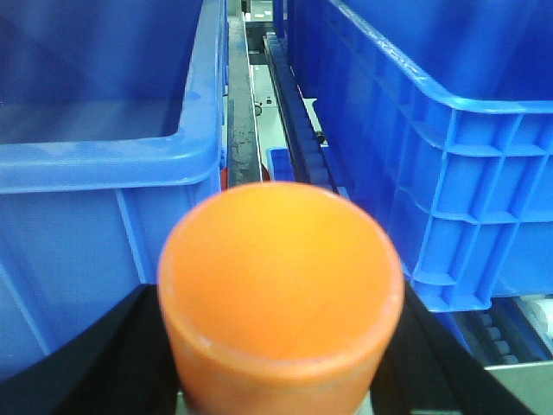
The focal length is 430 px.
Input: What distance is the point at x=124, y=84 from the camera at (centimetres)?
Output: around 61.4 centimetres
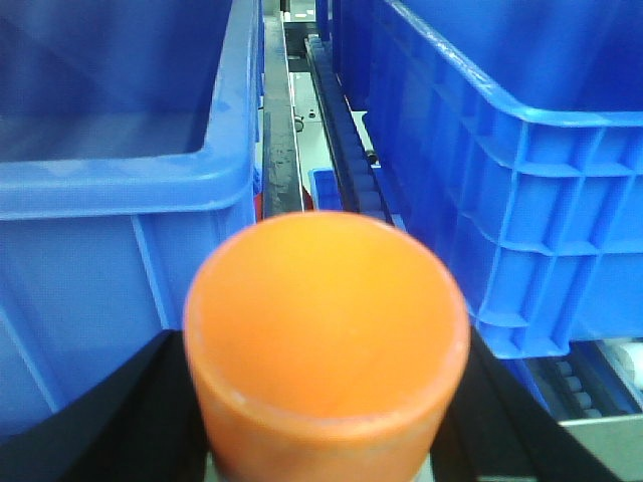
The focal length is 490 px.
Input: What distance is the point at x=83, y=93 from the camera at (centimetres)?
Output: around 61.2 centimetres
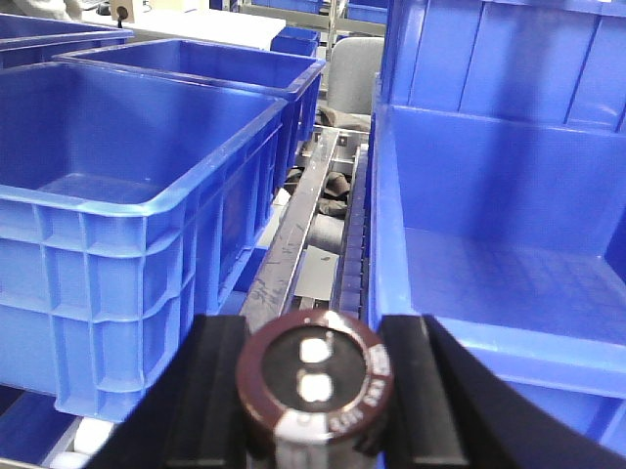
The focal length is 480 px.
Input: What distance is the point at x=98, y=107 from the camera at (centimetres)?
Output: around 69.0 centimetres
